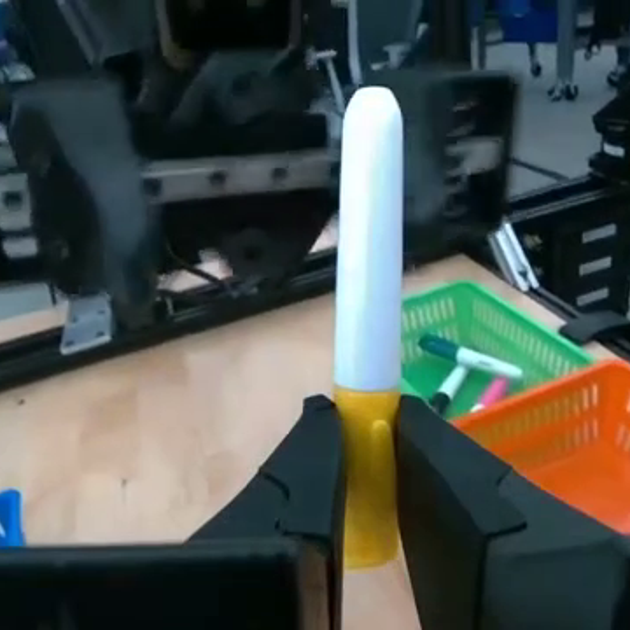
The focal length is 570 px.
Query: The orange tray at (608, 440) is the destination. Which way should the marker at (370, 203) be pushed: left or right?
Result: right
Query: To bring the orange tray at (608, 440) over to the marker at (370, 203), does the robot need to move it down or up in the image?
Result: up
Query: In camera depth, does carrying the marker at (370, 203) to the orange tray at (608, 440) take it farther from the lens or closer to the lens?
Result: farther
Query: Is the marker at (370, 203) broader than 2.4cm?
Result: no
